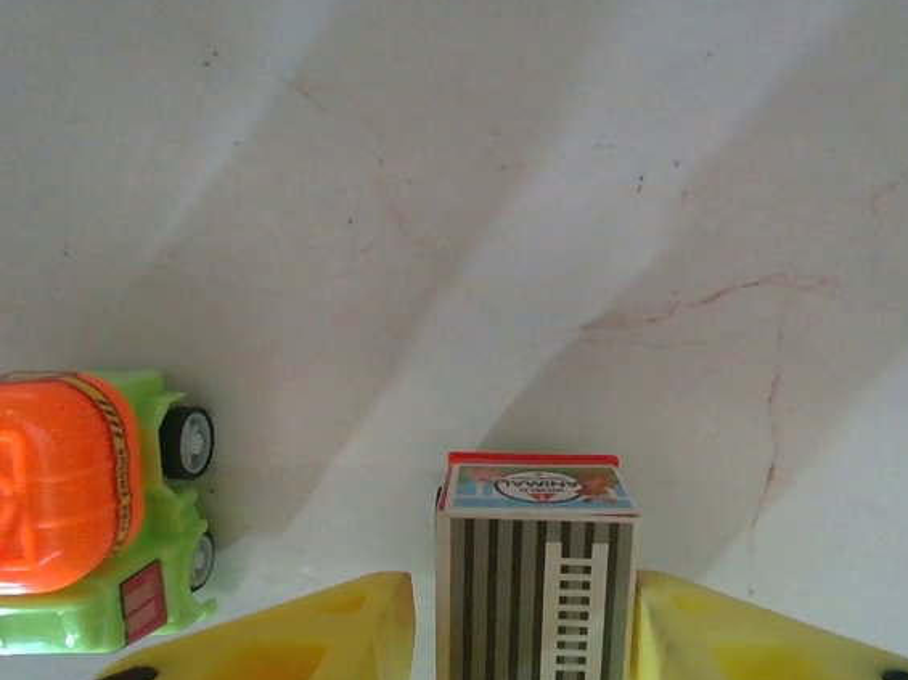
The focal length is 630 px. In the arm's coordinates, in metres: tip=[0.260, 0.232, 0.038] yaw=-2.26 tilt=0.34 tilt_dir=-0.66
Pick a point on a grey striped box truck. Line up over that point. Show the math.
Grey striped box truck: at (534, 595)
Going straight down, the gripper lands at: (520, 603)
Gap right in the image ≈ 0.001 m
Gap up in the image ≈ 0.008 m
Image right, in the arm's axes = (cos(yaw), sin(yaw)) = (cos(-2.26), sin(-2.26)) = (-0.636, -0.772)
Image up, in the arm's axes = (-sin(yaw), cos(yaw)) = (0.772, -0.636)
Move = gap right · image right + gap up · image up = 0.001 · (-0.636, -0.772) + 0.008 · (0.772, -0.636) = (0.006, -0.006) m
New position = tip + move = (0.260, 0.232) + (0.006, -0.006) = (0.266, 0.226) m
Distance to move = √(0.006² + (-0.006)²) = 0.008 m
Already lined up (within 0.02 m)? 0.008 < 0.02, so yes
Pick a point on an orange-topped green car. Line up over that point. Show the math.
Orange-topped green car: at (81, 507)
Going straight down, the gripper lands at: (520, 603)
Gap right in the image ≈ -0.059 m
Gap up in the image ≈ 0.017 m
Image right, in the arm's axes = (cos(yaw), sin(yaw)) = (cos(-2.26), sin(-2.26)) = (-0.636, -0.772)
Image up, in the arm's axes = (-sin(yaw), cos(yaw)) = (0.772, -0.636)
Move = gap right · image right + gap up · image up = -0.059 · (-0.636, -0.772) + 0.017 · (0.772, -0.636) = (0.051, 0.035) m
New position = tip + move = (0.260, 0.232) + (0.051, 0.035) = (0.311, 0.267) m
Distance to move = √(0.051² + 0.035²) = 0.062 m
Already lined up (within 0.02 m)? 0.062 ≥ 0.02, so no
